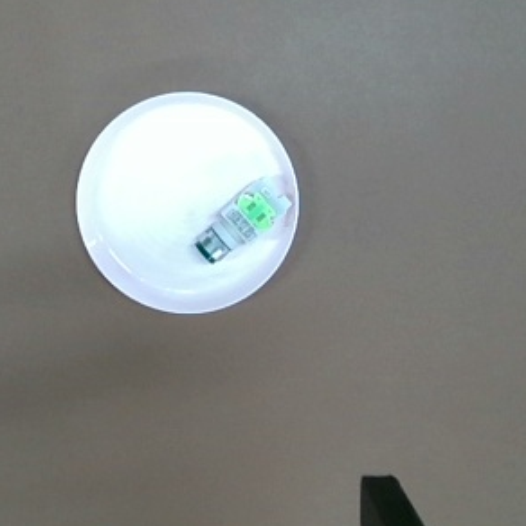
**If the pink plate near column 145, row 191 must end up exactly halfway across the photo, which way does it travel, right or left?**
right

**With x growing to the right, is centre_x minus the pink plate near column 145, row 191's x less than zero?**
no

